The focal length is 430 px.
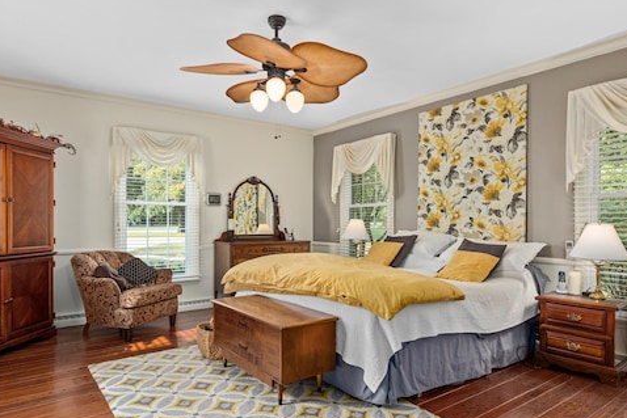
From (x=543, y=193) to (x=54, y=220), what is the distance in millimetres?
5177

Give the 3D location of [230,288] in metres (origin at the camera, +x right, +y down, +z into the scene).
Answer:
(-0.79, 0.77, 4.05)

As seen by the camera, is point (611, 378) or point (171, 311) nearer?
point (611, 378)

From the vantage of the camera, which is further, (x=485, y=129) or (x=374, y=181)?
(x=374, y=181)

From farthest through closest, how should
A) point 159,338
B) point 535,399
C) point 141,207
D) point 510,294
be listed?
point 141,207, point 159,338, point 510,294, point 535,399

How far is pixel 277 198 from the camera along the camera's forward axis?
665 cm

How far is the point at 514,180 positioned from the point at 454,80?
1226 millimetres

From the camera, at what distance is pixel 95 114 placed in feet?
16.8

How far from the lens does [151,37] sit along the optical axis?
3528mm

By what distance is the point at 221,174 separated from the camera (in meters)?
6.12

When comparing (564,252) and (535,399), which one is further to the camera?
(564,252)

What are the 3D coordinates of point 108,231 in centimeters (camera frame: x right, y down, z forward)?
(-251, 28, 520)

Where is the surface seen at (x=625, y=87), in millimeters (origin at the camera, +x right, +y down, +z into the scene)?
(2510, -979, 3492)

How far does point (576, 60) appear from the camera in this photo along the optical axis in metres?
3.86

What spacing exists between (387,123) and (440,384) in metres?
3.63

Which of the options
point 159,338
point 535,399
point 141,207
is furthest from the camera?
point 141,207

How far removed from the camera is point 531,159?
416 cm

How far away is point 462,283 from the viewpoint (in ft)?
11.6

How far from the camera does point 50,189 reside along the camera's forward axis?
4.43 metres

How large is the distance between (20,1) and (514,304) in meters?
4.34

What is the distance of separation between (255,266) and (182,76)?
2158 mm

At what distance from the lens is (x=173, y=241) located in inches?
225

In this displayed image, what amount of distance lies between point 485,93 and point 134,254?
4.55m
